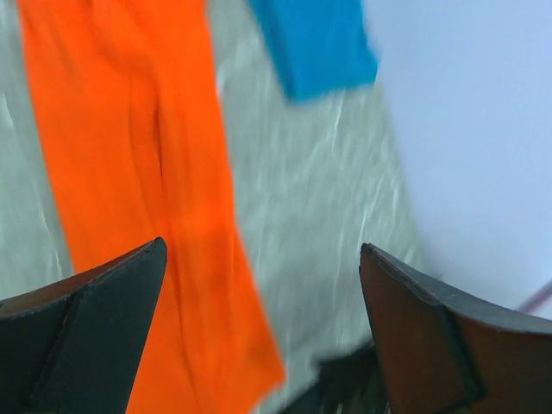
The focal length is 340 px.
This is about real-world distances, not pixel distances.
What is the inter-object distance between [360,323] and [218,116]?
39.7 cm

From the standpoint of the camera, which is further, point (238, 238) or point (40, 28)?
point (238, 238)

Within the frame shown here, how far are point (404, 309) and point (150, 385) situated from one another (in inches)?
13.39

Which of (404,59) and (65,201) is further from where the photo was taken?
(404,59)

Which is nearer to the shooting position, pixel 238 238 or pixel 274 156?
pixel 238 238

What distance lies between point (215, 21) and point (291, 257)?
341 millimetres

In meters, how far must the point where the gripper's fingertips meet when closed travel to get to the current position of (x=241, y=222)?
0.30

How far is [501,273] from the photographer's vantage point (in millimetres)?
613

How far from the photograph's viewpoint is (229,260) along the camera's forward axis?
41.7 cm

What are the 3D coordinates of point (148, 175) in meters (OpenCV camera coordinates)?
(-0.136, -0.036, 0.362)

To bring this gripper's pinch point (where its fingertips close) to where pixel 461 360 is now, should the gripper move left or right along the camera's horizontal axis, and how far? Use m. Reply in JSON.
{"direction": "right", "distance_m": 0.043}

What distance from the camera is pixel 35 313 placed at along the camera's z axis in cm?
7.1

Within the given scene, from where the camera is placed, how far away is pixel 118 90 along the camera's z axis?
354 mm

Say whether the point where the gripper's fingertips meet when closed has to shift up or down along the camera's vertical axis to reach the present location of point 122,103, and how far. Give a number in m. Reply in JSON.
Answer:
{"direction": "up", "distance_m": 0.129}

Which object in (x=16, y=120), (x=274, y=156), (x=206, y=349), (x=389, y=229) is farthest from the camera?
(x=389, y=229)

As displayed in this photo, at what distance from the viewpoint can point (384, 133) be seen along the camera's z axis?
26.08 inches

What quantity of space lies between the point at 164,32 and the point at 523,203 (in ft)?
1.98

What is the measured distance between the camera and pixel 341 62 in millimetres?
556

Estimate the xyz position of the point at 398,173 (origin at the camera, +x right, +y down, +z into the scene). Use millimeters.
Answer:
(248, -71, 677)

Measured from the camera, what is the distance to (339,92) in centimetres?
59.2

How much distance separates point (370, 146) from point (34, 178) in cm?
52.2

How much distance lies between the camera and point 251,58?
48.2 cm

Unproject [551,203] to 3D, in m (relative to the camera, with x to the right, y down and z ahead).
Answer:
(0.440, -0.008, 0.530)

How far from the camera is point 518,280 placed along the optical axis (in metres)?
0.59

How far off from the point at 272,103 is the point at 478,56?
359 mm

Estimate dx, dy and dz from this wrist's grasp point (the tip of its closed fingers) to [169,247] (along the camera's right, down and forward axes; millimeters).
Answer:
(-108, 24, 216)

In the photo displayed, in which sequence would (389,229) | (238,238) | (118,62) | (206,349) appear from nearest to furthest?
1. (118,62)
2. (206,349)
3. (238,238)
4. (389,229)
